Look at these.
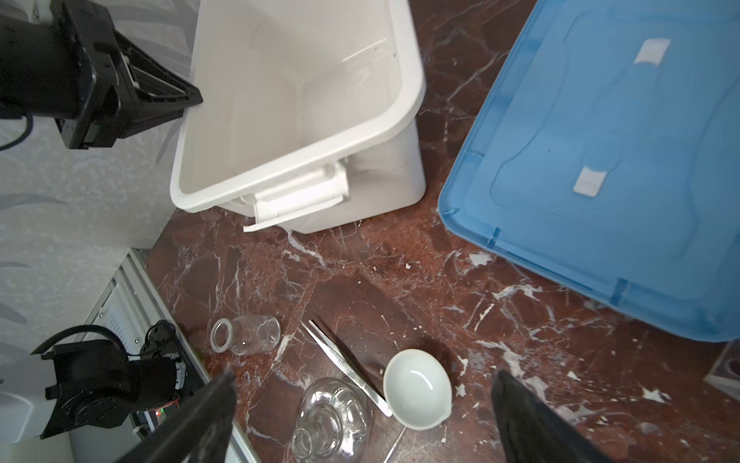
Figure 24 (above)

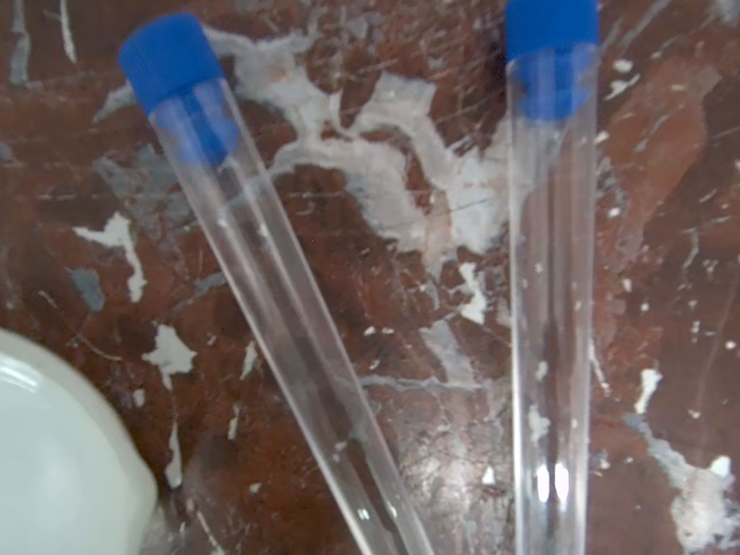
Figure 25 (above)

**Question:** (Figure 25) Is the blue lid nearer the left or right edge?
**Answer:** Left.

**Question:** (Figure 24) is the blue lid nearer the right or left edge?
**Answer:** Right.

